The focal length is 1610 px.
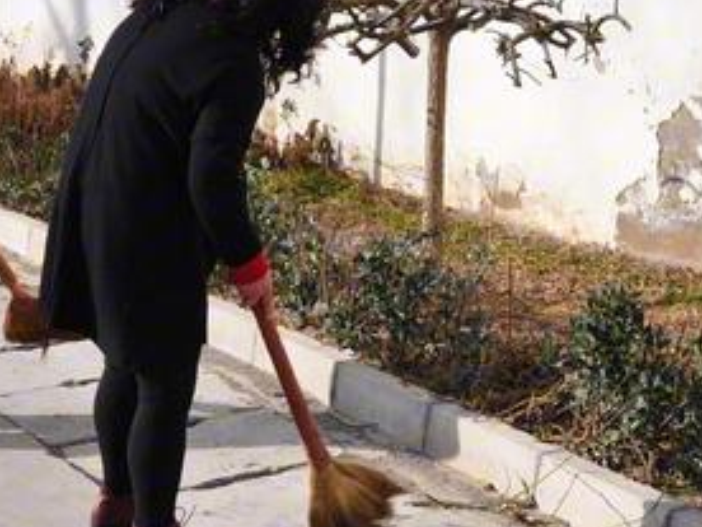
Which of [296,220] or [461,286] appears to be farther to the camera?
[296,220]

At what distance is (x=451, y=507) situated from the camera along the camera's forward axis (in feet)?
15.8

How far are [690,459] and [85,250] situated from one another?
1.73 metres

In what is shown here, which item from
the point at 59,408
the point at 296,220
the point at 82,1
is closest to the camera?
the point at 59,408

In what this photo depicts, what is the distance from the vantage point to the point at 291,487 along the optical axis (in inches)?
196

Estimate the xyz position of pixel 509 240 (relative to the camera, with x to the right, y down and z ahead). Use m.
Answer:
(0.78, -0.11, 7.85)

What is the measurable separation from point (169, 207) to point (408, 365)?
1.92 meters

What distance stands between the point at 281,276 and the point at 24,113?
3.94 m

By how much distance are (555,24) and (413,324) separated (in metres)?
1.83

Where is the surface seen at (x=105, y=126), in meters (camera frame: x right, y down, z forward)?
(-0.61, -0.34, 4.00)

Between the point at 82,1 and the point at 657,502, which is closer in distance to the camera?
the point at 657,502

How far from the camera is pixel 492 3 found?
7.02 metres

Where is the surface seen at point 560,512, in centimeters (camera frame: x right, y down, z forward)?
(61, 73, 471)

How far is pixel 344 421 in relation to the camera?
5.63 m

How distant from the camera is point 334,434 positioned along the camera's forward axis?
548 centimetres

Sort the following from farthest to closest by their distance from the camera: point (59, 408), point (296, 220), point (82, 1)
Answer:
point (82, 1) > point (296, 220) > point (59, 408)

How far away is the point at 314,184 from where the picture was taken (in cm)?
914

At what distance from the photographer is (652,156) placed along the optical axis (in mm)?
7320

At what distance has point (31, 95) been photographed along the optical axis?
10253 millimetres

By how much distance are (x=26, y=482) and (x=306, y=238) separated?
1907 mm

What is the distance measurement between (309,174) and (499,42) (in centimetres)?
229

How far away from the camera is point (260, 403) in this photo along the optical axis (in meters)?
5.81

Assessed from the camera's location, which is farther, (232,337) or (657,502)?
(232,337)
